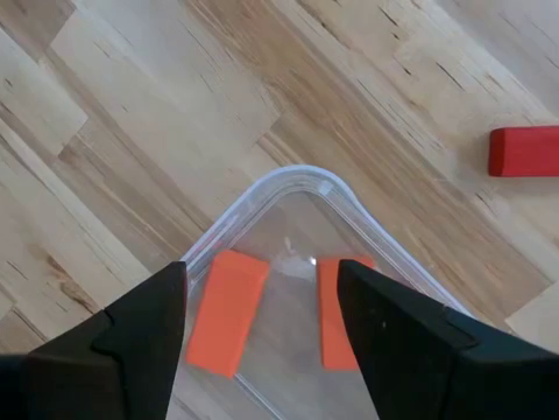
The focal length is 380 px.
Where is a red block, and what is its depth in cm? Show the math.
Position in the image: (544, 152)
Endpoints: (542, 126), (542, 176)
Size in the image = 176 - 126 = 50 px
Actual size ≈ 2.5 cm
Distance = focal length × actual size / size in the image = 380 × 2.5 / 50 = 19.0 cm
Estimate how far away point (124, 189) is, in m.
0.240
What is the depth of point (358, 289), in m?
0.091
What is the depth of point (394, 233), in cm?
21.5
